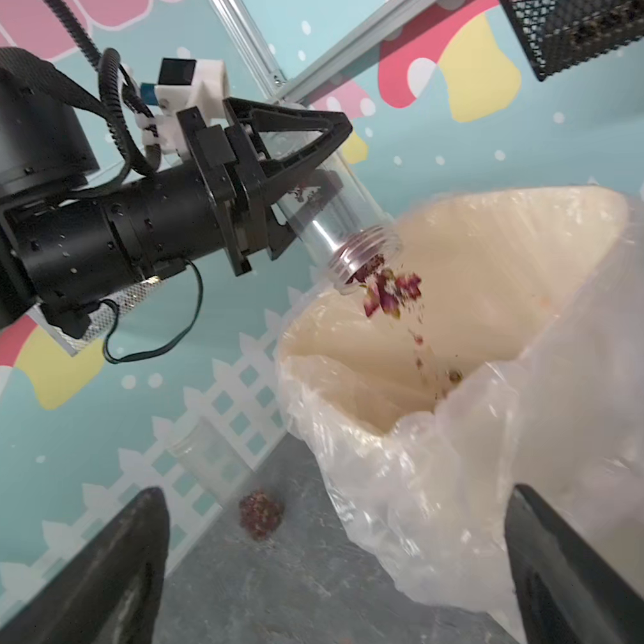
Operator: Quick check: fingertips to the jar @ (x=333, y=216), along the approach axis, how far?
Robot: 215 millimeters
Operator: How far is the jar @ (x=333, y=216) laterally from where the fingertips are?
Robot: 6 millimeters left
